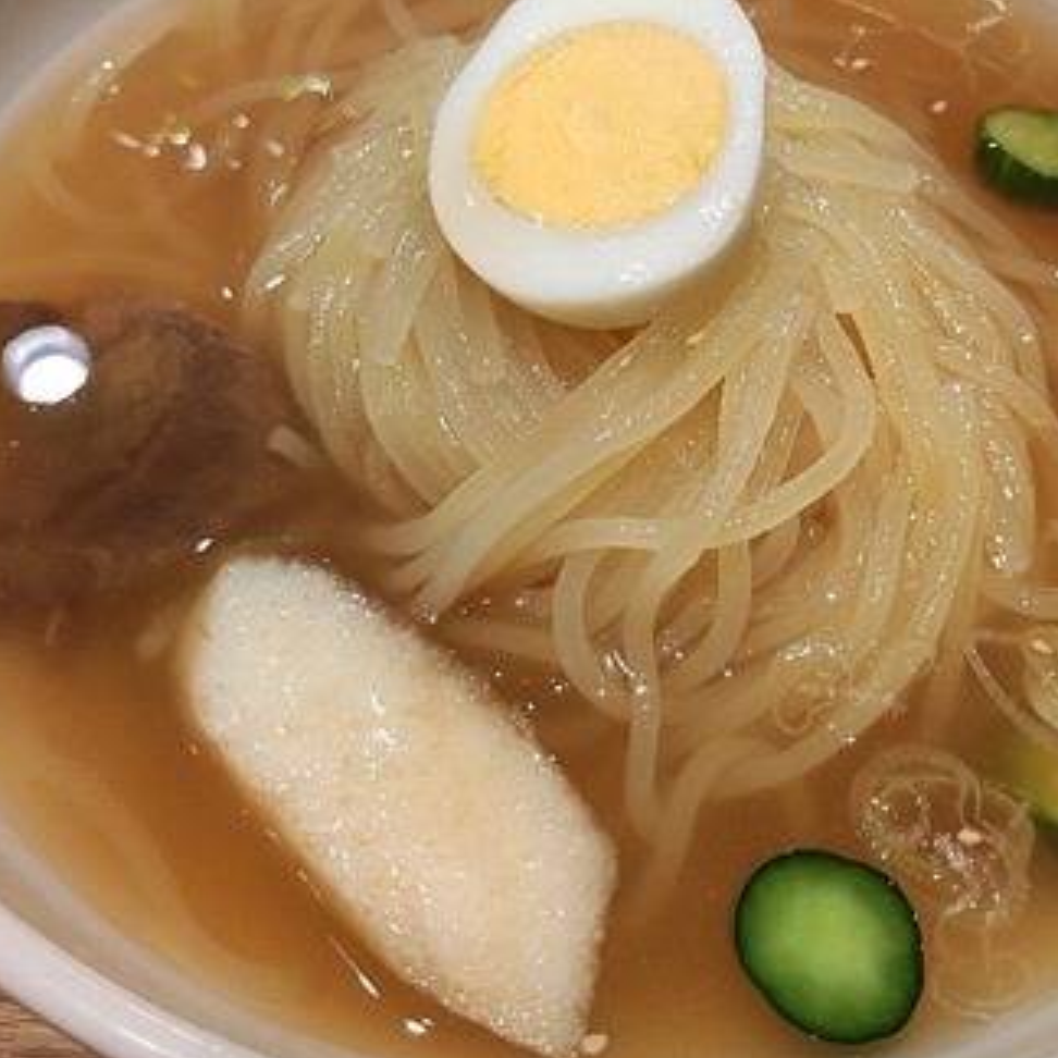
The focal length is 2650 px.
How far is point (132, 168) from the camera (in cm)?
40.1
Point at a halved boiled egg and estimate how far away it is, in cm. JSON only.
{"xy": [602, 142], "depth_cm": 36.3}
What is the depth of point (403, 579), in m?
0.357
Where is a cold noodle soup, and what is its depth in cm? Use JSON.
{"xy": [618, 488], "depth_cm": 35.8}
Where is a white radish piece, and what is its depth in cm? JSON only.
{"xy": [403, 798], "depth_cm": 33.3}
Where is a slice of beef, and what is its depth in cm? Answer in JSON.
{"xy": [112, 458], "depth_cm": 36.6}
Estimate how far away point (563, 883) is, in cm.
33.0
